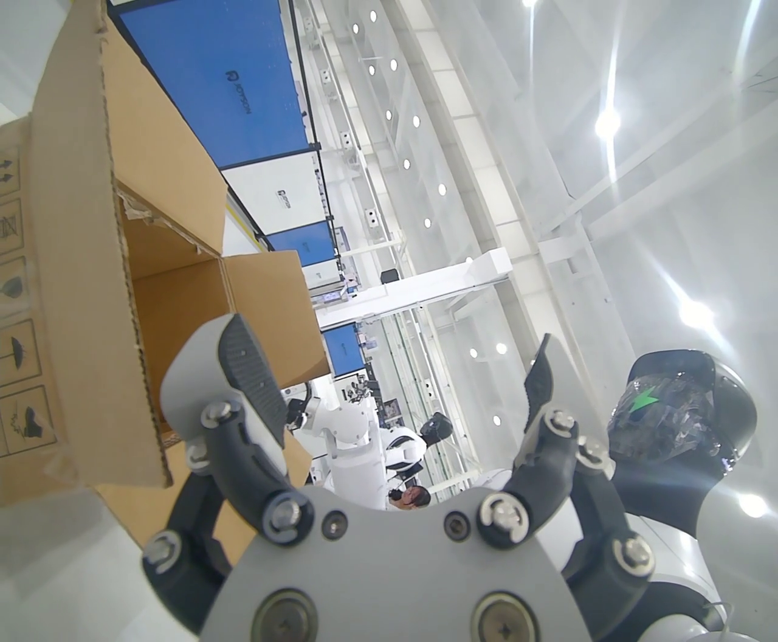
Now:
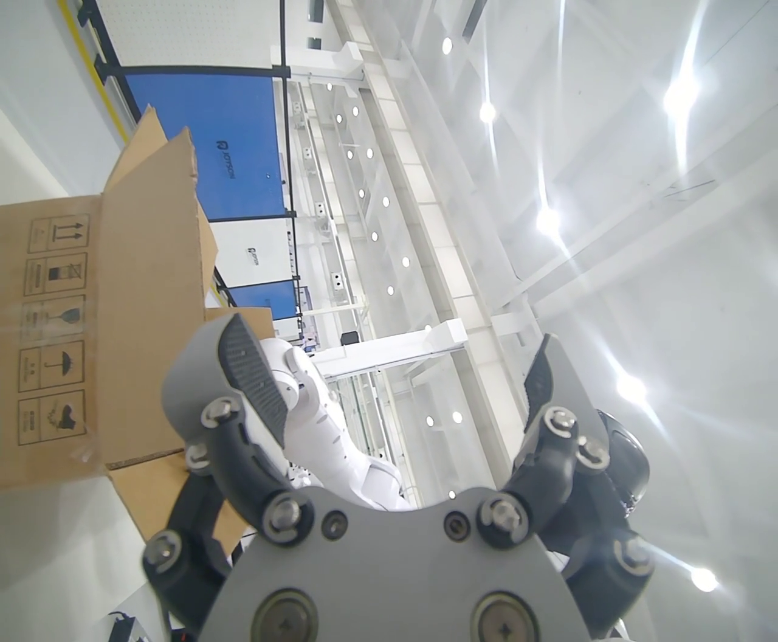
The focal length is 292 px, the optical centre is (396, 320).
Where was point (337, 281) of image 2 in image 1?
[371, 218]
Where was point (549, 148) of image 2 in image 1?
[608, 32]
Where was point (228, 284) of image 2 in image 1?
[265, 231]
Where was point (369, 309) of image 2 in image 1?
[406, 244]
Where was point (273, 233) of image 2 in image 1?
[301, 172]
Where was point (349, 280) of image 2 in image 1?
[383, 216]
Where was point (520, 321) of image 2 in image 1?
[571, 245]
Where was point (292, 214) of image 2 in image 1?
[316, 146]
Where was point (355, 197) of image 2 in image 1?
[382, 121]
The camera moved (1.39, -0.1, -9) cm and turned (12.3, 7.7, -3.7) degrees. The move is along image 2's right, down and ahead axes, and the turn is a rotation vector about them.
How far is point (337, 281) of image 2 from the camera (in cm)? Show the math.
In image 1: (371, 218)
Lens distortion: small
With the camera's turn undone = (371, 218) rotated by (-12.3, -7.7, 3.7) degrees = (337, 281)
Shift in x = 337 - 337 = 0 px, too small to triangulate
Estimated depth ≈ 690.1 cm
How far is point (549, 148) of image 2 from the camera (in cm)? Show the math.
In image 1: (608, 32)
Lens distortion: too large to triangulate
Estimated depth ≈ 398.3 cm
